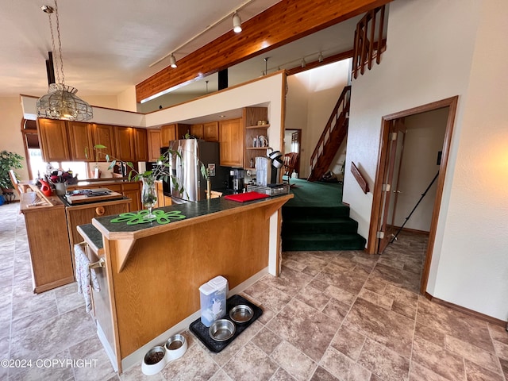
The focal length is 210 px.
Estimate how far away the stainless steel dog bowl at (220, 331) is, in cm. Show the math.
Opposite edges: (208, 330), (235, 330)
Actual size ~ 24.7 cm
Apparent size = 235 - 208 = 27 px
Depth = focal length * actual size / apparent size = 210 * 24.7 / 27 = 192.1 cm
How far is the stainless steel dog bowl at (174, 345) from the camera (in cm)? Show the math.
Opposite edges: (176, 333), (176, 359)
Actual size ~ 21.7 cm
Apparent size = 359 - 333 = 26 px
Depth = focal length * actual size / apparent size = 210 * 21.7 / 26 = 175.3 cm
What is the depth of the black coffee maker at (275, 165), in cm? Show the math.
Opposite edges: (273, 150), (277, 183)
Actual size ~ 38.2 cm
Apparent size = sqrt((277 - 273)**2 + (183 - 150)**2) = 33 px
Depth = focal length * actual size / apparent size = 210 * 38.2 / 33 = 243.1 cm
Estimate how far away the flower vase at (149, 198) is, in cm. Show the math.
Opposite edges: (149, 177), (149, 218)
Actual size ~ 29.1 cm
Apparent size = 218 - 177 = 41 px
Depth = focal length * actual size / apparent size = 210 * 29.1 / 41 = 149.0 cm
